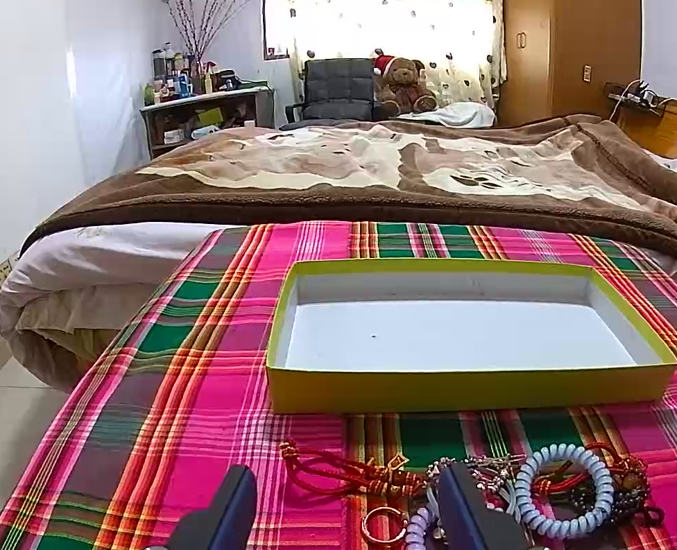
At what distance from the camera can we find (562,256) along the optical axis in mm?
448

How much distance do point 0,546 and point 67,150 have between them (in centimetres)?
192.5

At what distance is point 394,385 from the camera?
8.98 inches

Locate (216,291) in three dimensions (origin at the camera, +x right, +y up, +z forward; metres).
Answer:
(-0.113, -0.013, 0.389)

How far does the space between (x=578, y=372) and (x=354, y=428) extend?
0.459 ft

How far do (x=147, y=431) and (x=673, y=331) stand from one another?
0.445 metres

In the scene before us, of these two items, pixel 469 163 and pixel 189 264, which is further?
pixel 469 163

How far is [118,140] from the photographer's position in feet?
6.644

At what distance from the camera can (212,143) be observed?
1371 mm

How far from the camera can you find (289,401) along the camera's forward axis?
9.28 inches

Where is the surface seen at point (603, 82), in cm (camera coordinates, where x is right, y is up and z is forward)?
(130.6, 106.5, 171.8)

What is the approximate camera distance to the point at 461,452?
212mm

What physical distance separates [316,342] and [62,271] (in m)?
0.555

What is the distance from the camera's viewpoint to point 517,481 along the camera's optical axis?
184 millimetres

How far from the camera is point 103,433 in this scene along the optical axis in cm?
22.5

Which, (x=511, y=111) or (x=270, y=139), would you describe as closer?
(x=270, y=139)

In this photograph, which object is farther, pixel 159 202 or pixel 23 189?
pixel 23 189
